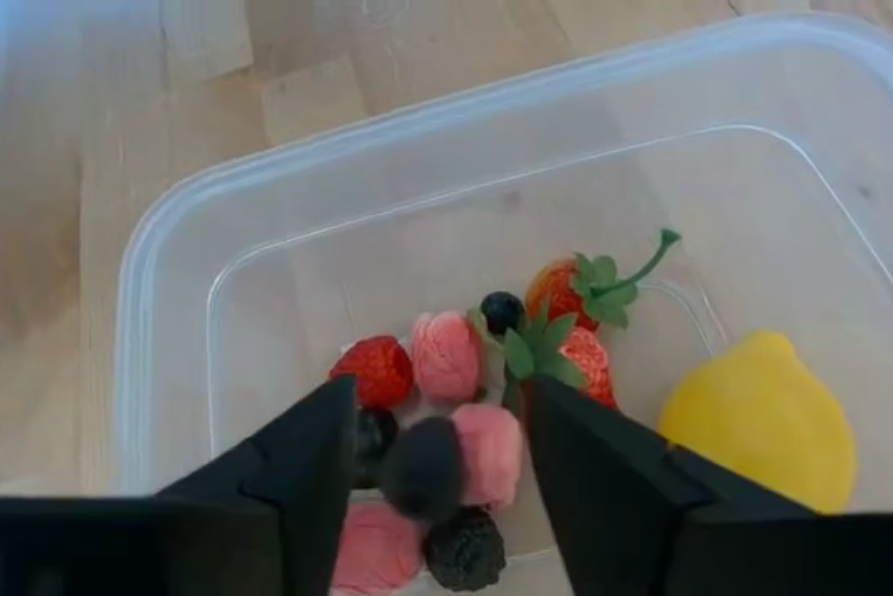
Which one's nearer to the gripper jaws — the yellow lemon at pixel (764,413) or the dark berry at pixel (422,467)?
a. the yellow lemon b. the dark berry
b
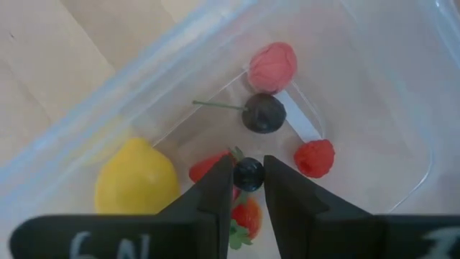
Which one's nearer to the gripper jaws — the yellow lemon at pixel (136,179) or the small dark berry at pixel (249,173)?
a. the yellow lemon b. the small dark berry
b
